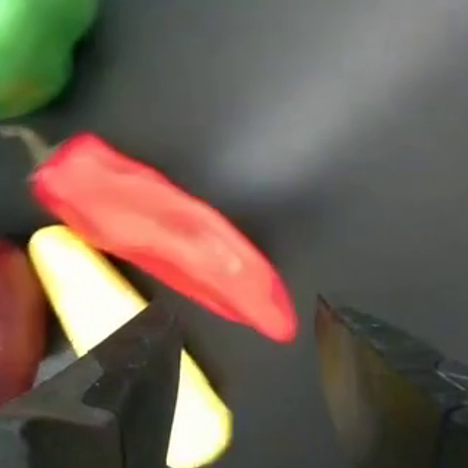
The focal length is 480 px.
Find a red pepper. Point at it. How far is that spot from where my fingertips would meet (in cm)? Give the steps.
Where the fingertips would meet: pixel (249, 312), depth ≈ 11.0 cm
Red pepper: pixel (116, 201), depth ≈ 18.7 cm
Forward = object depth - fingertip depth = 18.7 - 11.0 = 7.7 cm
Right of the fingertips ≈ -4.5 cm
Down from the fingertips ≈ -3.0 cm
Straight-line distance = √(forward² + right² + down²) = √(7.7² + (-4.5)² + (-3.0)²) = 9.4 cm
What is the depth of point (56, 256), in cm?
18.8
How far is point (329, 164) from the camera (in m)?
0.215
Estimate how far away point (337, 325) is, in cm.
8.8
